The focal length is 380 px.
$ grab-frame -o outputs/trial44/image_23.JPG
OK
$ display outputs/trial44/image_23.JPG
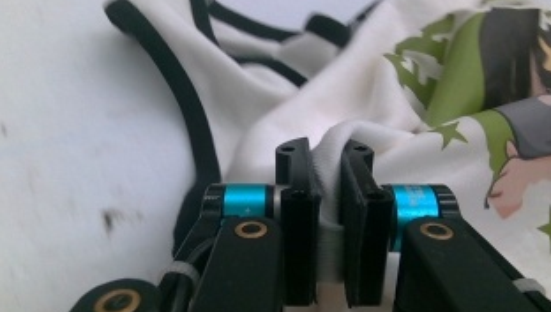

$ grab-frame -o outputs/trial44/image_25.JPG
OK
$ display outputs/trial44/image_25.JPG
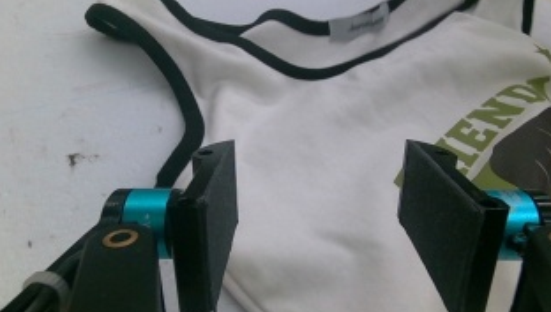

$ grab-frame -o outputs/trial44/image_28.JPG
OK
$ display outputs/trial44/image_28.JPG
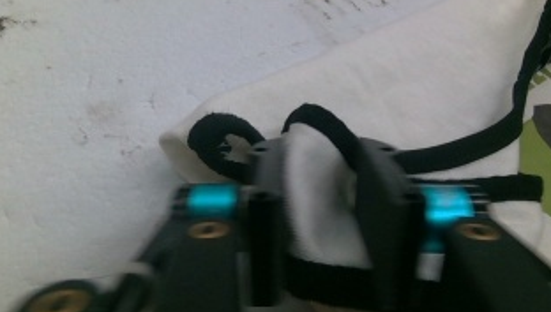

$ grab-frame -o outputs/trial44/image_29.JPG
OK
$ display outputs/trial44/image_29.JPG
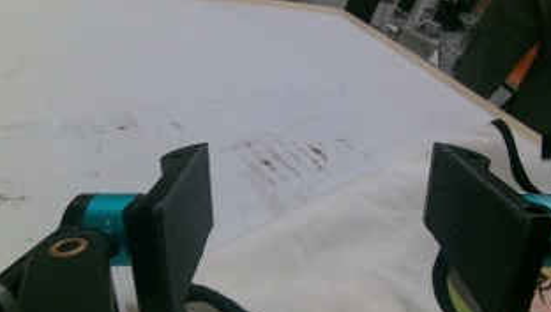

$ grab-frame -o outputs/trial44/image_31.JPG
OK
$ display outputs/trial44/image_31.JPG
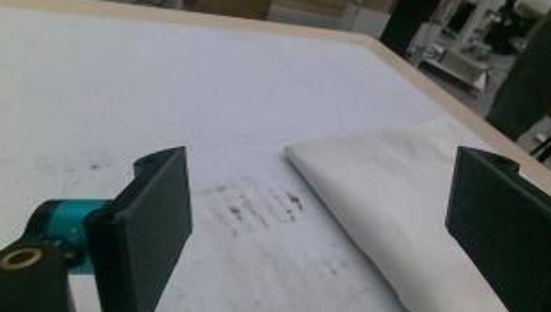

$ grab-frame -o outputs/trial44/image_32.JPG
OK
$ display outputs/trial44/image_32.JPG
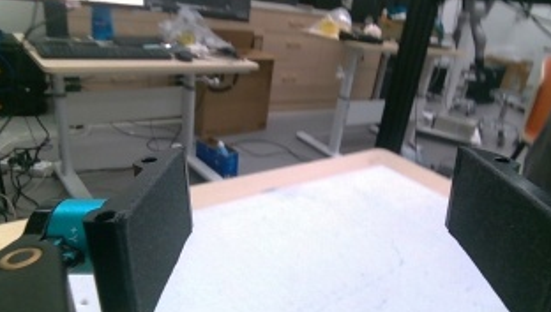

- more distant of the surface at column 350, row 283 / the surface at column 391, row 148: the surface at column 391, row 148
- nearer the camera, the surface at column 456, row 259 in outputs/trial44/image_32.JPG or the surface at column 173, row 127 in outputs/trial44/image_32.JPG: the surface at column 456, row 259 in outputs/trial44/image_32.JPG
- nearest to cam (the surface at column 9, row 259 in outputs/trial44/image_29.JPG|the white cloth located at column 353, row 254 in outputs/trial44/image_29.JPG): the surface at column 9, row 259 in outputs/trial44/image_29.JPG
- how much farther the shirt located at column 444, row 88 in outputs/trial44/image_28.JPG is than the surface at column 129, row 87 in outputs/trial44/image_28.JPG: 4.0 centimetres
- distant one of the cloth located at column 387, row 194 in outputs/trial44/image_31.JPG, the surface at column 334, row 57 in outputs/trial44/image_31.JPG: the surface at column 334, row 57 in outputs/trial44/image_31.JPG
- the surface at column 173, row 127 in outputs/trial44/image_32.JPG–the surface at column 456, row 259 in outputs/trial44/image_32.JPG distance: 229.6 centimetres
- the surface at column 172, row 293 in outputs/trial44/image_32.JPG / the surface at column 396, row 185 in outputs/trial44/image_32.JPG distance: 40.8 centimetres
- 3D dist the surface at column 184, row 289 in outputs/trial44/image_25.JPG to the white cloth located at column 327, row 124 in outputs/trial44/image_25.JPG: 15.6 centimetres
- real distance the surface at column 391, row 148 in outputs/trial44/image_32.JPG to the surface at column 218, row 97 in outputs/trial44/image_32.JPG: 127.9 centimetres
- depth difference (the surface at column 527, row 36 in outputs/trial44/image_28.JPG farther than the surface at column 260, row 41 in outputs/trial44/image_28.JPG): 5.3 centimetres
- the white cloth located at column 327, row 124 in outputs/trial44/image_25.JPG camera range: 22.0 centimetres
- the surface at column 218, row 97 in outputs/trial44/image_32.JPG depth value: 245.8 centimetres
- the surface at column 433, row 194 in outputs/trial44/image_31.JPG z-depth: 28.7 centimetres
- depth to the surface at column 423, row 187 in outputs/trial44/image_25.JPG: 9.8 centimetres
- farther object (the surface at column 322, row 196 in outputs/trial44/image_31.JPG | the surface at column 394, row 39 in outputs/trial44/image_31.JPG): the surface at column 394, row 39 in outputs/trial44/image_31.JPG
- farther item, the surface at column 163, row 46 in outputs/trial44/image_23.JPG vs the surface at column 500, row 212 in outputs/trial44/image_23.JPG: the surface at column 163, row 46 in outputs/trial44/image_23.JPG
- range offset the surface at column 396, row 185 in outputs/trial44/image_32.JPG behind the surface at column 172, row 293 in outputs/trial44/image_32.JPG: 27.5 centimetres
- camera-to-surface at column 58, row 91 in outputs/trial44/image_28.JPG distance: 12.5 centimetres
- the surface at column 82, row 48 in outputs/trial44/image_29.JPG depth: 27.7 centimetres
